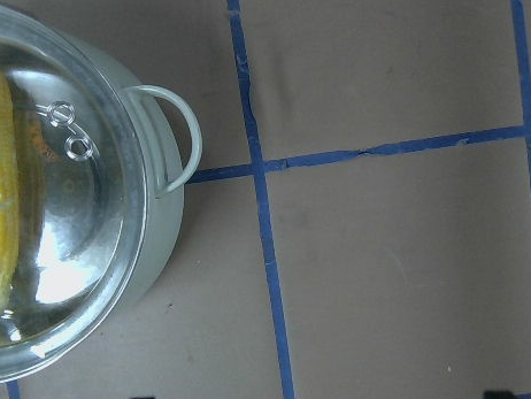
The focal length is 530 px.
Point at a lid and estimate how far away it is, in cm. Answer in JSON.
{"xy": [28, 189], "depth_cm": 39.9}
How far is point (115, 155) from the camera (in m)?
0.339
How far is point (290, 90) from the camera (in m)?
0.456
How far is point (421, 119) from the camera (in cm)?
45.7
